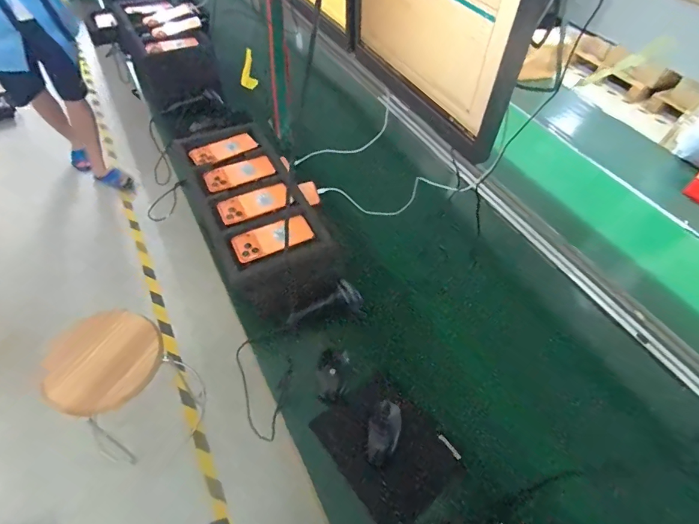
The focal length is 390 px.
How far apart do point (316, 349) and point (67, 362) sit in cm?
72.4

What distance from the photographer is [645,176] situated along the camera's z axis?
1.518 meters

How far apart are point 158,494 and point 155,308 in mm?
634

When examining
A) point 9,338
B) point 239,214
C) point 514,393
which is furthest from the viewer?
point 9,338

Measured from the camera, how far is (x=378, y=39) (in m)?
0.703

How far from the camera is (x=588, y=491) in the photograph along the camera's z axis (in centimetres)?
55.7

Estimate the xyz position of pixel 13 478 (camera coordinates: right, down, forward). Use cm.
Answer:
(-103.1, 66.3, 119.5)

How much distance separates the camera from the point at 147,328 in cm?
106.9

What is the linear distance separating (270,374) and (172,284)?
3.754ft

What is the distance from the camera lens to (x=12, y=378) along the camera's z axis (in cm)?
126.4

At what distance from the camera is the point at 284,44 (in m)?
1.057

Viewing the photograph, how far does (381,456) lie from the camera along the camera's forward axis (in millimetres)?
693

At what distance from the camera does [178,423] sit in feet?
4.369

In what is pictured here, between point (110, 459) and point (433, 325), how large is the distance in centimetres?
117.3

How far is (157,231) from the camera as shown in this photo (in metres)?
1.739

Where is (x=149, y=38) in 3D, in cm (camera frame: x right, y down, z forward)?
(-63.7, -71.2, 123.8)

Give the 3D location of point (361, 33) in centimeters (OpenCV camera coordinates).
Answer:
(2.2, -41.0, 70.0)

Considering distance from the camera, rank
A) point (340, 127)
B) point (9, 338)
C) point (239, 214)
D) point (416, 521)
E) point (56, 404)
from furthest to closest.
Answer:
point (9, 338), point (340, 127), point (56, 404), point (239, 214), point (416, 521)

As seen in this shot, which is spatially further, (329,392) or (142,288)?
(142,288)

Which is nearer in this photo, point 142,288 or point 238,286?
point 238,286

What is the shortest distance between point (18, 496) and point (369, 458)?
120.0 centimetres

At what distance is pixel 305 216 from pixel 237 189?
18.5 centimetres
